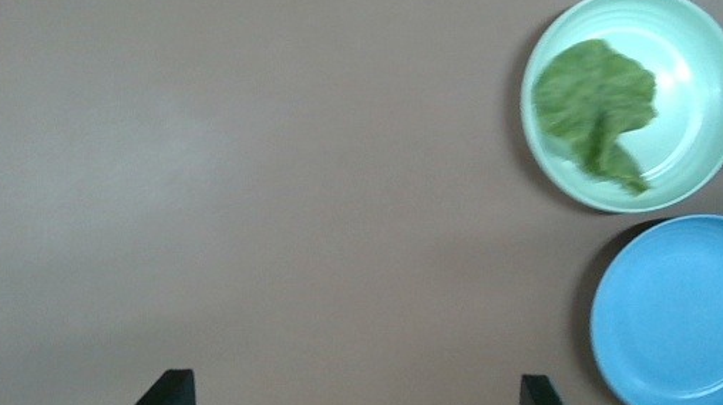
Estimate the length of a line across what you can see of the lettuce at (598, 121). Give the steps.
Actual size ≈ 10.6 cm
Opposite edges: (573, 161), (637, 61)
Size in pixels = √((637 − 573)² + (161 − 61)²) = 119 px
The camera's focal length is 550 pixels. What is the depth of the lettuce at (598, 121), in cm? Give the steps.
Depth = focal length × actual size / size in pixels = 550 × 10.6 / 119 = 49.0 cm
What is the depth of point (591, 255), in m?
0.52
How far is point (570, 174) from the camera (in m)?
0.50
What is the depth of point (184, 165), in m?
0.50
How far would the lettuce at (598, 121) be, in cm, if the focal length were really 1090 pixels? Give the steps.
Depth = focal length × actual size / size in pixels = 1090 × 10.6 / 119 = 97.1 cm
